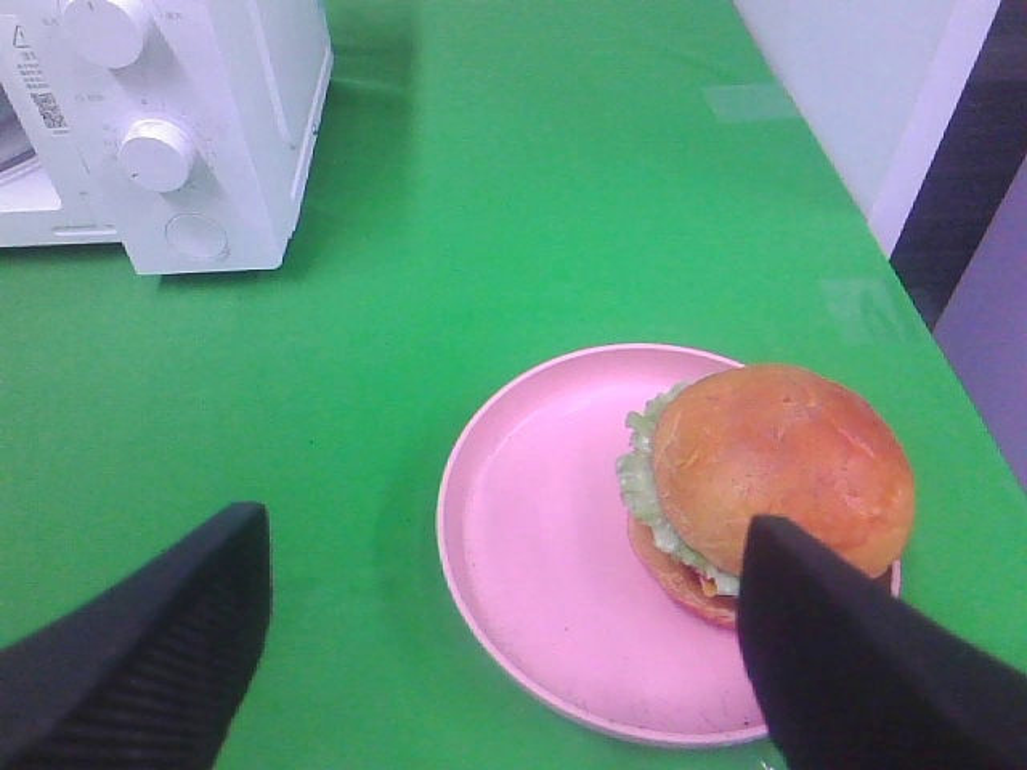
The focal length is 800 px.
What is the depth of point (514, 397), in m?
0.433
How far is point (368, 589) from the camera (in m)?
0.385
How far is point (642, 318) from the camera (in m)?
0.503
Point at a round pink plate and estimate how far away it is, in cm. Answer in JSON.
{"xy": [530, 554], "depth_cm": 39.1}
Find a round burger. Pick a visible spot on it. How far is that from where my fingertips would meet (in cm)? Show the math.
Where the fingertips would meet: at (515, 563), depth ≈ 12.0 cm
Round burger: at (769, 483), depth ≈ 31.0 cm
Ahead = object depth − fingertip depth = 31.0 − 12.0 = 19.0 cm
Right of the fingertips ≈ 9.8 cm
Down from the fingertips ≈ 1.8 cm
Straight-line distance = √(ahead² + right² + down²) = √(19.0² + 9.8² + 1.8²) = 21.5 cm
